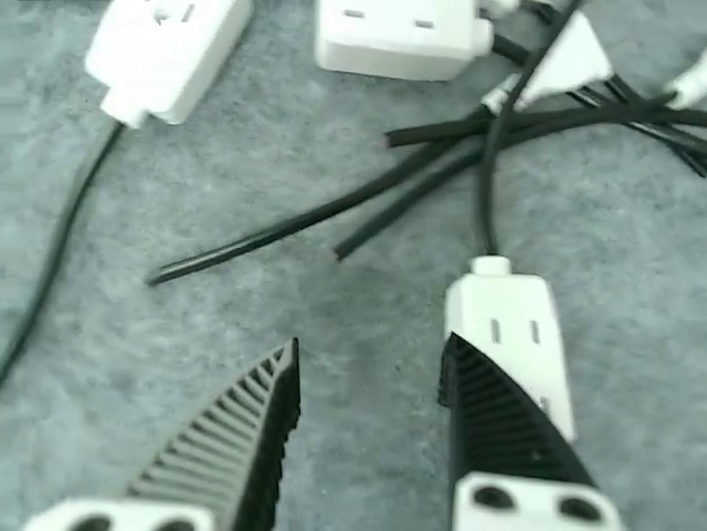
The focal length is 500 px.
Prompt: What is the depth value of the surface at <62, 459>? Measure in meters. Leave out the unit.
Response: 0.157

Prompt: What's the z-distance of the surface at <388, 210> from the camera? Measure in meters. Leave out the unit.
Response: 0.156

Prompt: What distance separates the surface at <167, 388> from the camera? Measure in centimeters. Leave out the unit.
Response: 15.7

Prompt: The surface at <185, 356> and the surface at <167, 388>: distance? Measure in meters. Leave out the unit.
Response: 0.011

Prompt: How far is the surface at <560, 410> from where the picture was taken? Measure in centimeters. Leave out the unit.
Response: 13.5

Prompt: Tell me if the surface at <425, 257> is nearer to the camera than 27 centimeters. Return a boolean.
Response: True

